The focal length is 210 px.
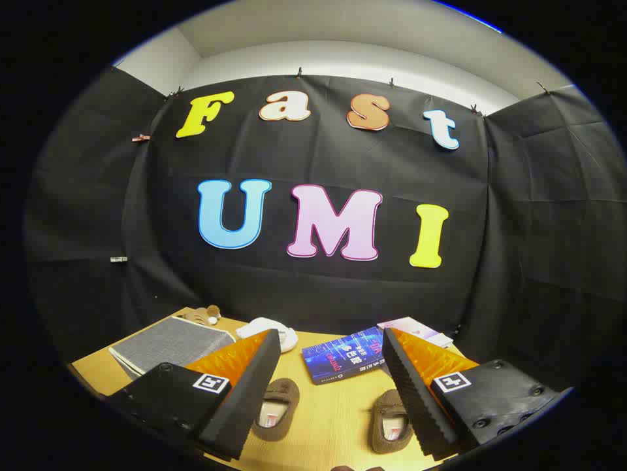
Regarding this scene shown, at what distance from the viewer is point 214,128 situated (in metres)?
0.848

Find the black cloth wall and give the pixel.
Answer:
[532,229]

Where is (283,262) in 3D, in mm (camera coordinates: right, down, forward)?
(-120, 123, 847)

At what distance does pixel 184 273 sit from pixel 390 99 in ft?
4.768

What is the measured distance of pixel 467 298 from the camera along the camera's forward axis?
82.2 cm

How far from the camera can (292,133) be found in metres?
0.844

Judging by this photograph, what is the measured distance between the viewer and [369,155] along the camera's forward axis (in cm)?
84.5

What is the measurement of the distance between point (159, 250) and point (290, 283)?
0.737 metres

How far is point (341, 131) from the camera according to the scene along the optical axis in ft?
2.781

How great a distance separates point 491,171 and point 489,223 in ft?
1.206

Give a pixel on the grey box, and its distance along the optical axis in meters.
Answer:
(174, 343), 0.358 meters

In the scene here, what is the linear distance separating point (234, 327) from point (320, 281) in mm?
421

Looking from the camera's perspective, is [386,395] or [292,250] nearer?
[386,395]

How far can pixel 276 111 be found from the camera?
0.842 metres

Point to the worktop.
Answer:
(323, 418)

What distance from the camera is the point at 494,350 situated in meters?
0.547

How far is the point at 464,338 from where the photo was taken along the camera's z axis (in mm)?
763

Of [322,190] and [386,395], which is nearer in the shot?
[386,395]

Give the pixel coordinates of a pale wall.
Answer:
(336, 59)

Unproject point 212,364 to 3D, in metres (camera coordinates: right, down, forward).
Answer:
(-0.056, 0.076, 0.085)

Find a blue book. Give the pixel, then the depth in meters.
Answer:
(342, 356), 0.511 meters

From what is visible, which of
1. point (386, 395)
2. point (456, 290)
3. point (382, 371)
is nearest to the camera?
point (386, 395)
